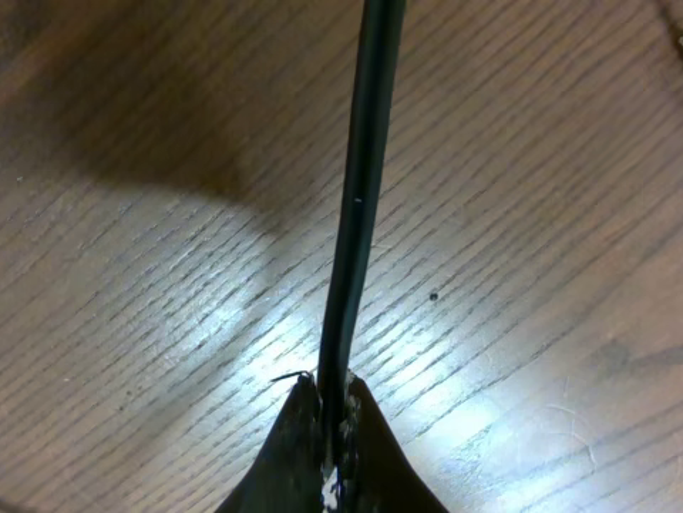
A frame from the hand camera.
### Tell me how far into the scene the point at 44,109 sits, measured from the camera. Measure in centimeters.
Approximately 10.7 cm.

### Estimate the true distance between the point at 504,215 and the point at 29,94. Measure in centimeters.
Approximately 13.4 cm.

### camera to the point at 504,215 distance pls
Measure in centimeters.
Approximately 14.5 cm.

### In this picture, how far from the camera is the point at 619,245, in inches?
Approximately 6.3 in.

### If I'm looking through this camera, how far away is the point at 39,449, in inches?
Approximately 5.5 in.

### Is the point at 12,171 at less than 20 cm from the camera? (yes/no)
Yes.

